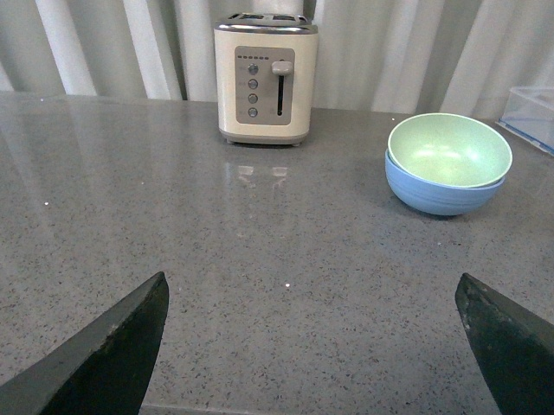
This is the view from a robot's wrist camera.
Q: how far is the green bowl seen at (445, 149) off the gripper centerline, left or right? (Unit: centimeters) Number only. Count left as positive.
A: -21.6
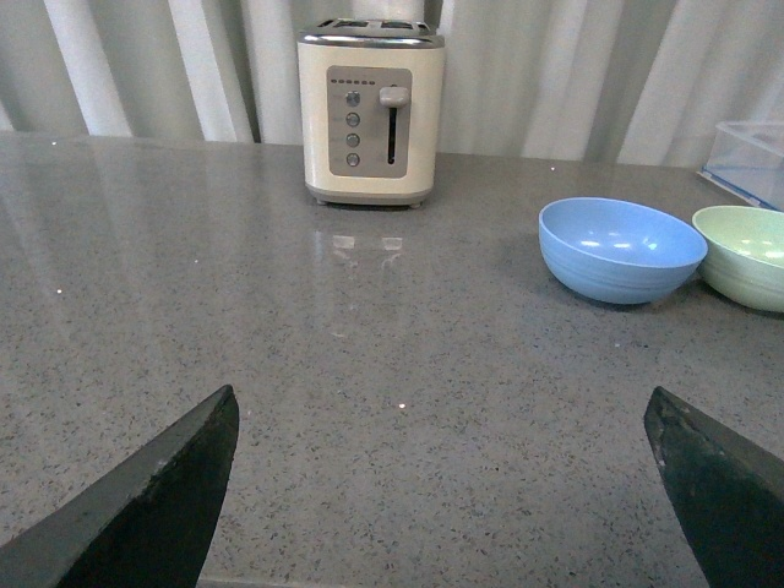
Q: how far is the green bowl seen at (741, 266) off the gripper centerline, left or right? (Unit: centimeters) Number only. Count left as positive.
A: -27.0
